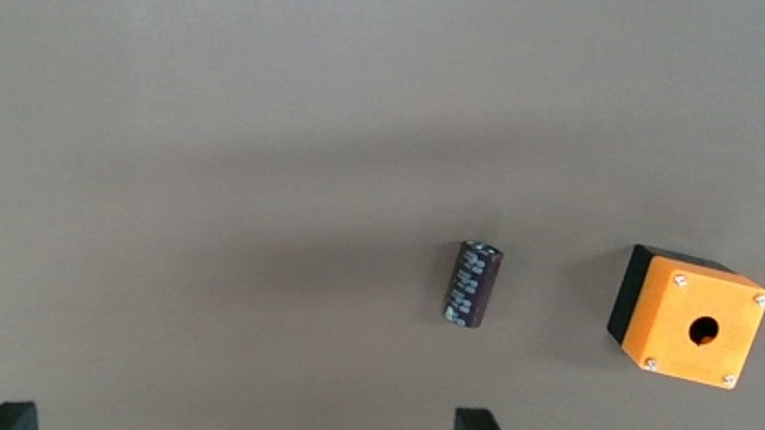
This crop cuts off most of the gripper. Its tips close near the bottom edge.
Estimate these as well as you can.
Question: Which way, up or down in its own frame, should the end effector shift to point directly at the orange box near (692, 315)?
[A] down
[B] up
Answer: A

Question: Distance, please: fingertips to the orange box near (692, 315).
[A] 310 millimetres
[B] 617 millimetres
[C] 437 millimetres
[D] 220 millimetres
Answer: C

